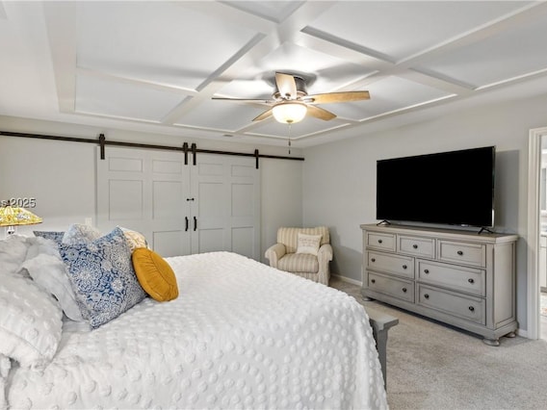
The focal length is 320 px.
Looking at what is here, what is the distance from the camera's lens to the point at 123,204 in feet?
14.1

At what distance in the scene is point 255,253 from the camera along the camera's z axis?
544 centimetres

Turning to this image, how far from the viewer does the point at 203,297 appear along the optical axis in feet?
5.98

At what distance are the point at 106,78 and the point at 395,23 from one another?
215 cm

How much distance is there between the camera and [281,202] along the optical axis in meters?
5.78

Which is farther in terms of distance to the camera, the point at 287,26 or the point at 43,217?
the point at 43,217

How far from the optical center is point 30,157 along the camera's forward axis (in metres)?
3.72

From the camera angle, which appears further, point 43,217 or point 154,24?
point 43,217

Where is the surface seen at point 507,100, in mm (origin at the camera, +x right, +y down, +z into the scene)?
(2323, -1040, 3191)

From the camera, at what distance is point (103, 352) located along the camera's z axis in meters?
1.22

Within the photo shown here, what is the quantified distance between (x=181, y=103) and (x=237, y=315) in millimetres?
2407

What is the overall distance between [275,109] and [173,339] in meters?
1.91

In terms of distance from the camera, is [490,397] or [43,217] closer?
[490,397]

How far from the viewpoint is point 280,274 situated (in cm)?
232

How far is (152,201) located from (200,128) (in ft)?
4.16

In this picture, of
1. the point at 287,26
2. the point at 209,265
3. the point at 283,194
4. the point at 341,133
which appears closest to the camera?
the point at 287,26

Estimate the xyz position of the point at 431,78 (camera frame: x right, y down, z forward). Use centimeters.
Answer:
(127, -101, 256)

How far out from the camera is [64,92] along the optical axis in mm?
2803

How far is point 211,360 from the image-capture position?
1319 mm

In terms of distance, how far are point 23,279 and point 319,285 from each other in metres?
1.57

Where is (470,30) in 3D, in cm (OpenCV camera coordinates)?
(116, -103, 189)

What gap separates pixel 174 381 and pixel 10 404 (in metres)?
0.52

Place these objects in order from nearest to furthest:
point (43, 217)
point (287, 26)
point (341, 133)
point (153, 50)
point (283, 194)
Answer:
point (287, 26) < point (153, 50) < point (43, 217) < point (341, 133) < point (283, 194)
